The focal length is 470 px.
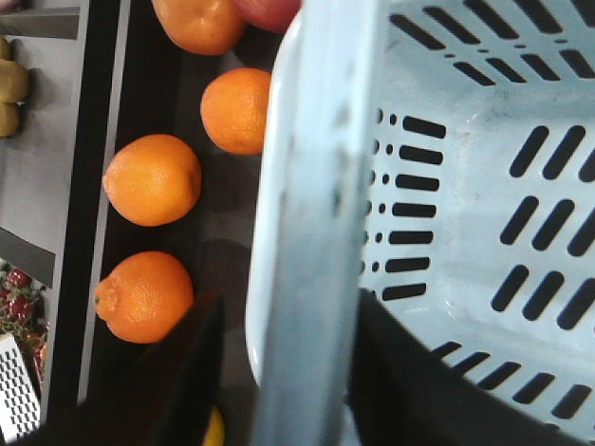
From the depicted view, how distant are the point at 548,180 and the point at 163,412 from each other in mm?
249

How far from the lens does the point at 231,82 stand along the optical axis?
37.2cm

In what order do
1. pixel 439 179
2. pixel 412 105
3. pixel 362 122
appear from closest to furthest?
pixel 362 122, pixel 412 105, pixel 439 179

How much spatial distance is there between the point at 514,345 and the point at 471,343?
0.023m

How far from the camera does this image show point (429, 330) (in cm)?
28.8

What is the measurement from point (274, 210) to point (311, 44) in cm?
13.2

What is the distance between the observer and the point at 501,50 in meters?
0.218

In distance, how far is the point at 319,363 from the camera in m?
0.084

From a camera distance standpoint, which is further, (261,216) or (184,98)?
(184,98)

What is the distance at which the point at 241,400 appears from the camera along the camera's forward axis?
1.474 ft

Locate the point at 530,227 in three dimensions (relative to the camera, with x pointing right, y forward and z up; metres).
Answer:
(0.131, 0.271, -0.002)

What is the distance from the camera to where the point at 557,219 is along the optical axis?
263mm

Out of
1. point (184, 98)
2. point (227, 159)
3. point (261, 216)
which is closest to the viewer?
point (261, 216)

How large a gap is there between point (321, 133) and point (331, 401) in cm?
4.9

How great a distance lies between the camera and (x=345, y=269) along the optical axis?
84 mm

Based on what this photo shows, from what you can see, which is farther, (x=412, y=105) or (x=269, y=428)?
(x=412, y=105)

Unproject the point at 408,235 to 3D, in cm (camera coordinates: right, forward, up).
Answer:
(6.6, 28.1, -0.8)

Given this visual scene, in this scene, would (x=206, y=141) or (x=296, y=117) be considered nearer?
(x=296, y=117)

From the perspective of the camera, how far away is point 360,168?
79 millimetres

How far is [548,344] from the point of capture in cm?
26.4

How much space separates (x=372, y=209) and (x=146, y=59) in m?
0.355

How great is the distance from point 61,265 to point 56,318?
2.67 inches

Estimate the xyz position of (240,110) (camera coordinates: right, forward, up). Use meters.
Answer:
(-0.045, 0.365, 0.088)
